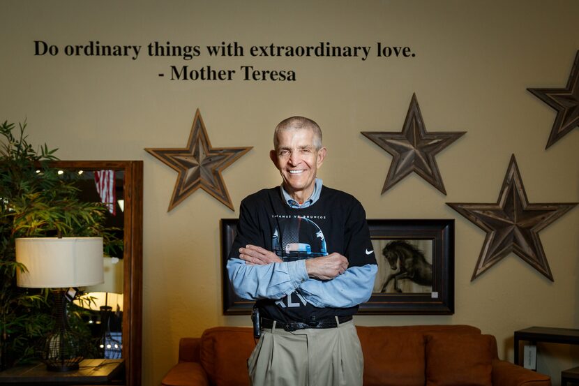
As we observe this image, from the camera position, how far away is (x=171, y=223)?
461cm

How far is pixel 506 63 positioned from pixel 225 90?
203cm

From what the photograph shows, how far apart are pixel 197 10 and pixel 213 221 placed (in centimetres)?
151

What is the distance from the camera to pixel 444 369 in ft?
13.4

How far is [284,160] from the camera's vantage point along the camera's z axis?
233 cm

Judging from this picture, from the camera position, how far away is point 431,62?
470 cm

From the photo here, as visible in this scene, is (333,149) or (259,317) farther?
(333,149)

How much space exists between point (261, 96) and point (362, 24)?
0.90 meters

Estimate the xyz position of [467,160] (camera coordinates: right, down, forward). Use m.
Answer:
(1.27, -0.23, 4.66)

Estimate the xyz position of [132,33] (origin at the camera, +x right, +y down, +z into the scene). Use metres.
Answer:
(-1.12, -1.13, 4.64)

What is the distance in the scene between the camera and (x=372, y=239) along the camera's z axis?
461 centimetres

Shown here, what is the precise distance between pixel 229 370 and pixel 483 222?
2.05 meters

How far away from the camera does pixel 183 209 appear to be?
182 inches

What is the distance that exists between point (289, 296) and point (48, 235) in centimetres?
271

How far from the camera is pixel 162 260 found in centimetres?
459

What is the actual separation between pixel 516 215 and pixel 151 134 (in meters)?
2.66

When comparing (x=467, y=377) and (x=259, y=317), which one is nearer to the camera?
(x=259, y=317)

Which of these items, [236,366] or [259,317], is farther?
[236,366]

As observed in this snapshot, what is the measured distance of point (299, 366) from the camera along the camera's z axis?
7.37ft

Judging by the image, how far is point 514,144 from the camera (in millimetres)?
4668

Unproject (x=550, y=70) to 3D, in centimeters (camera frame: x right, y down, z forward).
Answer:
(188, -88, 470)
